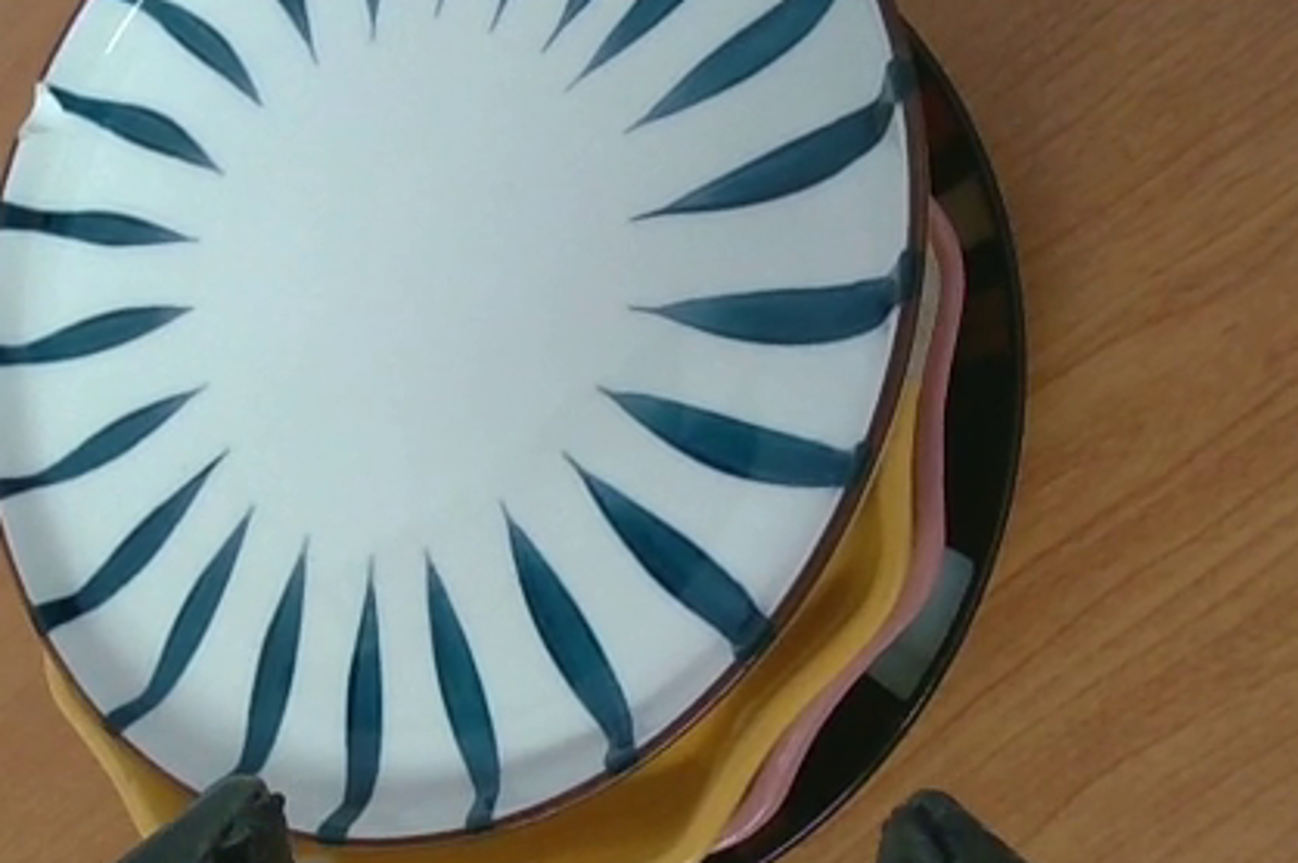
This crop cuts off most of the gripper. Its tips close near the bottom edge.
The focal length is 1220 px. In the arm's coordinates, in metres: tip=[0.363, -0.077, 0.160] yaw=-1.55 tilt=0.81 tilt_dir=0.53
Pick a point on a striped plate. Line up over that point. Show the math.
Striped plate: at (451, 271)
Going straight down, the gripper lands at: (960, 732)
Offset right in the picture ≈ -0.072 m
Offset up in the picture ≈ 0.083 m
Picture right, in the arm's axes = (cos(yaw), sin(yaw)) = (cos(-1.55), sin(-1.55)) = (0.021, -1.000)
Picture up, in the arm's axes = (-sin(yaw), cos(yaw)) = (1.000, 0.021)
Move = offset right * picture right + offset up * picture up = -0.072 * (0.021, -1.000) + 0.083 * (1.000, 0.021) = (0.081, 0.074) m
Goal = tip + move = (0.363, -0.077) + (0.081, 0.074) = (0.444, -0.003) m
Length of the move = sqrt(0.081^2 + 0.074^2) = 0.110 m
Lined up before the move (within 0.02 m)? 0.110 >= 0.02, so no
